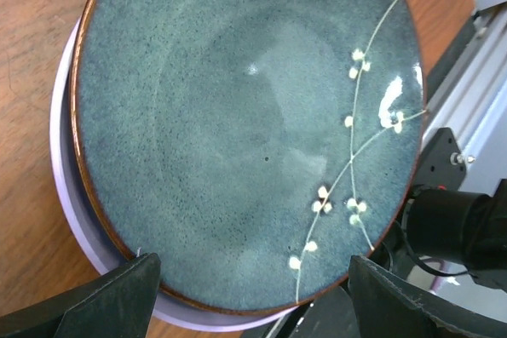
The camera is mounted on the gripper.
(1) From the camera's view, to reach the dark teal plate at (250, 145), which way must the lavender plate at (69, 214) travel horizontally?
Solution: right
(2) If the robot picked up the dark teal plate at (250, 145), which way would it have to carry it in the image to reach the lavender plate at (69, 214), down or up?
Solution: down
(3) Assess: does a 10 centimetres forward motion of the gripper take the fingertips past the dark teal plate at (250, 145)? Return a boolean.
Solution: True
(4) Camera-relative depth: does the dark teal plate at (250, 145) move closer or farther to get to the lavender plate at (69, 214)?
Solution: closer
